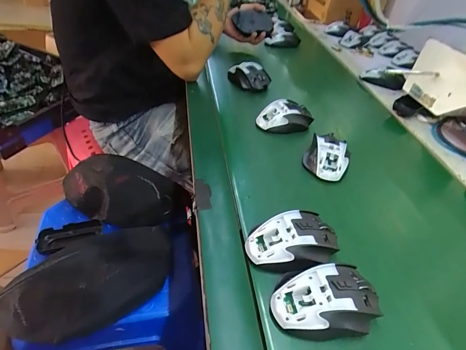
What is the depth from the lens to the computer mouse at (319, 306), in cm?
32.6
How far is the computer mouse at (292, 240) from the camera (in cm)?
37.5
